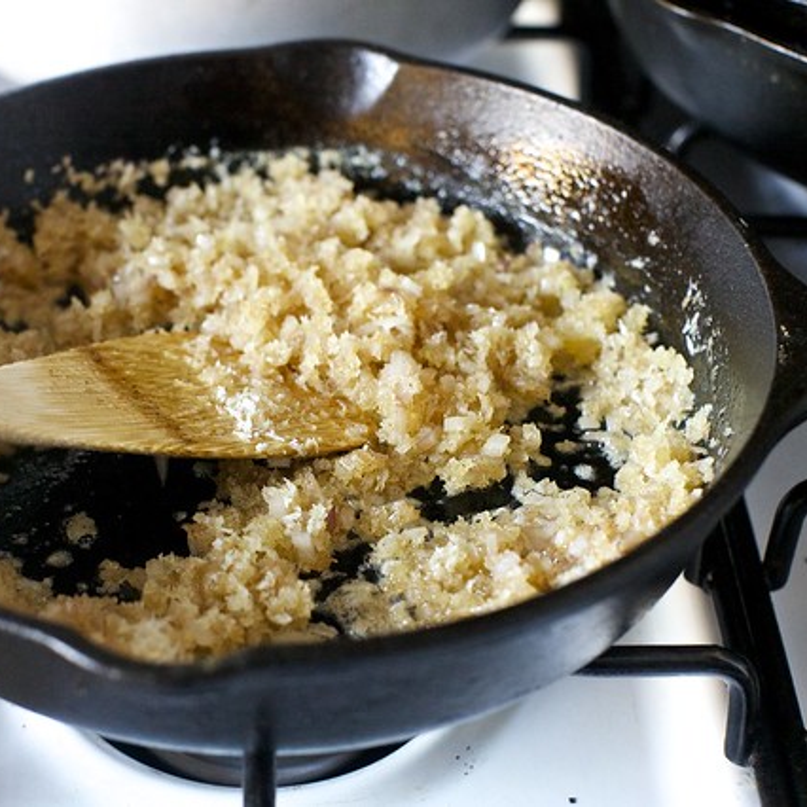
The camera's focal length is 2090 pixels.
camera to the breadcrumb pile distance pls
approximately 53 centimeters
Need depth of the stove burner from the camera.
approximately 47 centimeters
